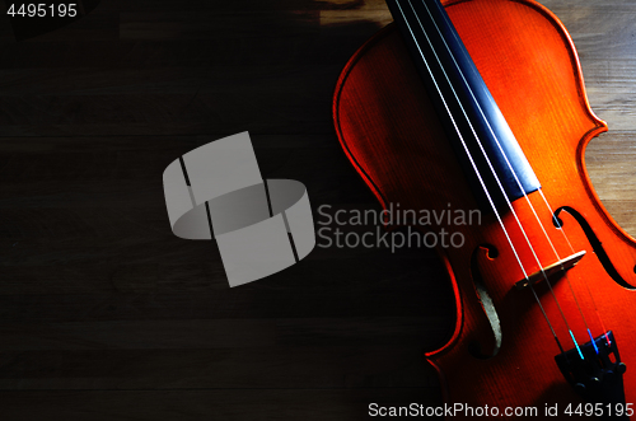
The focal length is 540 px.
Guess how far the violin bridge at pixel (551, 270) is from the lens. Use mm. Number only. 324
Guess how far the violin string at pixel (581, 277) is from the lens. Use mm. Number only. 330
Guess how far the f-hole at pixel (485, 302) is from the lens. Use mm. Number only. 333
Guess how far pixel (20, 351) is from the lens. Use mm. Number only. 407
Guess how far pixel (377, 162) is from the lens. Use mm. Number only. 354
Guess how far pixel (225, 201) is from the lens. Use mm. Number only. 417
